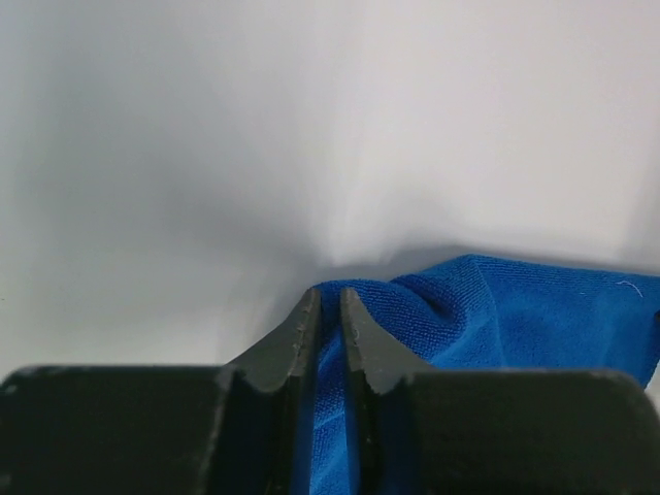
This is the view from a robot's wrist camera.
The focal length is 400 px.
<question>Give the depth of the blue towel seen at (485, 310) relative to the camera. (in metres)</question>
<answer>0.172</answer>
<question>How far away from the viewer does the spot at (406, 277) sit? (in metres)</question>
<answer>0.167</answer>
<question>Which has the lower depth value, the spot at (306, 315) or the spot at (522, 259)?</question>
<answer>spot at (306, 315)</answer>
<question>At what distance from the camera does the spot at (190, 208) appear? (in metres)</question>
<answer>0.137</answer>
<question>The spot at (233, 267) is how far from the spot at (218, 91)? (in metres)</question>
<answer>0.061</answer>
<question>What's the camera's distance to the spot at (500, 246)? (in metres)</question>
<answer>0.199</answer>
